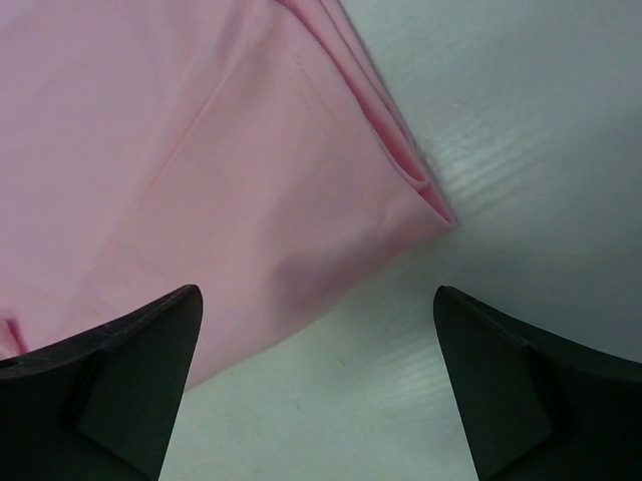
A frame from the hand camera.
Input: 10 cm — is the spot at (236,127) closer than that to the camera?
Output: No.
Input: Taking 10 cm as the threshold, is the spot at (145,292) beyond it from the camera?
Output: Yes.
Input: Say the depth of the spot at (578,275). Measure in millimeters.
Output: 125 mm.
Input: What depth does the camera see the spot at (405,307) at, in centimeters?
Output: 15.6 cm.
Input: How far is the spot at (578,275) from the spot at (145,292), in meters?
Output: 0.223 m.
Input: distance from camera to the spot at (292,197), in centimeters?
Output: 17.7 cm.
